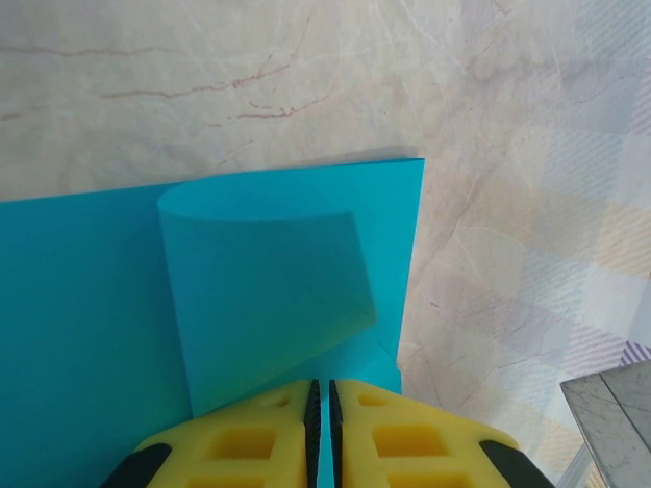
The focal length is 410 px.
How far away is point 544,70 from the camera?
130mm

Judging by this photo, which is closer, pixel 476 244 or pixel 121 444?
pixel 121 444

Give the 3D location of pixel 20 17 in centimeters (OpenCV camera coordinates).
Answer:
(-3.2, -2.4, 4.2)

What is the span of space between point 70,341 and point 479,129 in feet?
0.349

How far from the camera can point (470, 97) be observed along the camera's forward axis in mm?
105

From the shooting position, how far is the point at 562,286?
22.0 centimetres

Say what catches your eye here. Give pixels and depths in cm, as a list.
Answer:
- sheet (76, 338): 5.3 cm

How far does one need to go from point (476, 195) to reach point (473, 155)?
1.3cm

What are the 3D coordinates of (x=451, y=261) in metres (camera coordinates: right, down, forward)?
(0.038, 0.005, 0.123)

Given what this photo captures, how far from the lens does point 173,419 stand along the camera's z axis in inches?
2.67

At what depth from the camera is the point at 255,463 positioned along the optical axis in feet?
0.189

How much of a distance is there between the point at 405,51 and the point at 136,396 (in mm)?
81

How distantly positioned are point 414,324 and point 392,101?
63mm

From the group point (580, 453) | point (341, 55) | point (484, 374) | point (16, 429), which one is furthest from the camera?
point (580, 453)

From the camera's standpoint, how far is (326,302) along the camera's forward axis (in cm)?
8.5

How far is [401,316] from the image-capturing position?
0.108 meters

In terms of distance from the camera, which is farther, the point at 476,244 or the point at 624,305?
the point at 624,305

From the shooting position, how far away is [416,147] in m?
0.095
